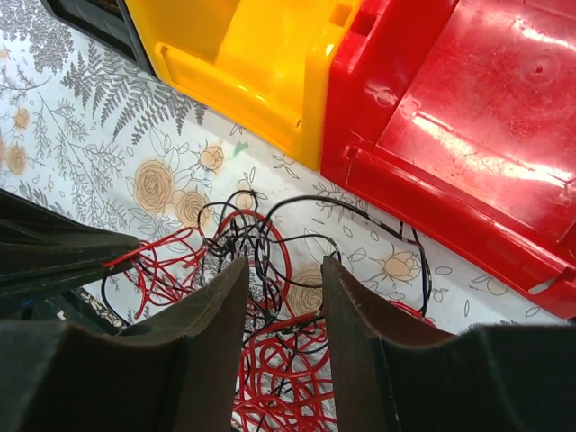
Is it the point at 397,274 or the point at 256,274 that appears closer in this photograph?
the point at 397,274

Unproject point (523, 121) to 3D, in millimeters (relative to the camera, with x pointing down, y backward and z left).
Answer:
(-46, -164, -110)

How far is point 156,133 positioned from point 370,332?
0.24 meters

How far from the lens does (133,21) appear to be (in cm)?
18.2

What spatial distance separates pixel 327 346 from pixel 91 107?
0.26 meters

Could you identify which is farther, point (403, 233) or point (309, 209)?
point (309, 209)

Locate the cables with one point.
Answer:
(270,352)

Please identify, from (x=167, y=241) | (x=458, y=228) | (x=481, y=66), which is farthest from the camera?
(x=167, y=241)

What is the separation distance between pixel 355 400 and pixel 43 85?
365mm

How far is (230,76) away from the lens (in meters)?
0.18

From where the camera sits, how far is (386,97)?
0.16 meters

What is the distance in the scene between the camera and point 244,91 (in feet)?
0.57

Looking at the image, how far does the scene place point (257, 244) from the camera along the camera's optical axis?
0.749 feet

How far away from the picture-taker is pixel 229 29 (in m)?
0.22

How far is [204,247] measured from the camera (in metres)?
0.25

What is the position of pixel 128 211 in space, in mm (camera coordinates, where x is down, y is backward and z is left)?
(-7, -275, 125)

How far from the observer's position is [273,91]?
0.21 meters

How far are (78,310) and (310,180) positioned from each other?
0.25 m
